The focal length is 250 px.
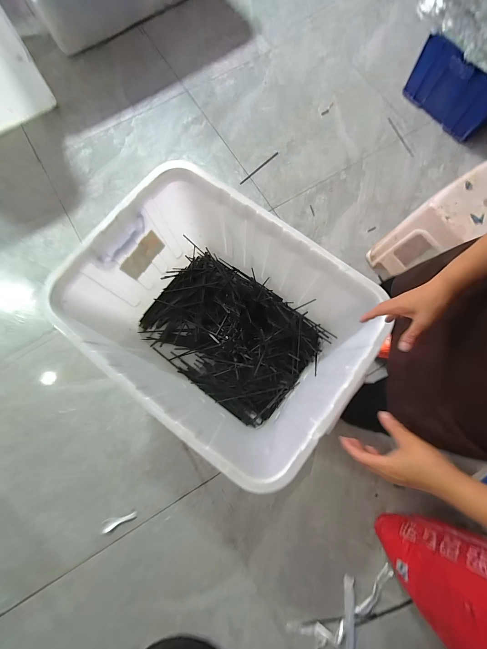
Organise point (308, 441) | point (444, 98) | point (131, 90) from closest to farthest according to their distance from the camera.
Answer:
point (308, 441) < point (444, 98) < point (131, 90)

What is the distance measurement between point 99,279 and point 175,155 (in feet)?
2.474

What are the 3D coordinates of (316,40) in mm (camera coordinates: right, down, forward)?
(360, -1400, 1257)

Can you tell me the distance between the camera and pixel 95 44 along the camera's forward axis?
1224 millimetres

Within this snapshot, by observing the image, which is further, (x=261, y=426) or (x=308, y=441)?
(x=261, y=426)

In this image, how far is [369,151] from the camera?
1.141m

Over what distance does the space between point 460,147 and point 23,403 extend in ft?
6.850

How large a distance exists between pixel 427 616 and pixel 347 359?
73.7 cm

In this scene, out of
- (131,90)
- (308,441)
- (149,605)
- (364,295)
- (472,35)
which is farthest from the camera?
(131,90)

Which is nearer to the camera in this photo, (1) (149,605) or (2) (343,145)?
(1) (149,605)

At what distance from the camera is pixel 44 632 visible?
774 mm

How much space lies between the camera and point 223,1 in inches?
52.41

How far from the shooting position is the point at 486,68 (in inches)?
36.54

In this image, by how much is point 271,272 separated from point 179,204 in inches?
14.47

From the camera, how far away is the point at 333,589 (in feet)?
2.655

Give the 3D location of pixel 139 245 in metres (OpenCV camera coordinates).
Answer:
(-0.308, -0.232, 0.754)

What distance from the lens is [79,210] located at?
1.107 m

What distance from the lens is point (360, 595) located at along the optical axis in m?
0.798

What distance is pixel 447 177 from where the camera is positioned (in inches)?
43.02

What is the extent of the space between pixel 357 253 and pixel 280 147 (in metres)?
0.606

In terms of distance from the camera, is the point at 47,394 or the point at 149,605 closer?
the point at 149,605

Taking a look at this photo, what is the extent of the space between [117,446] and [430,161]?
5.673ft

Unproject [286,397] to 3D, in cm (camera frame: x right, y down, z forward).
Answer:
(14.8, 25.0, 87.8)
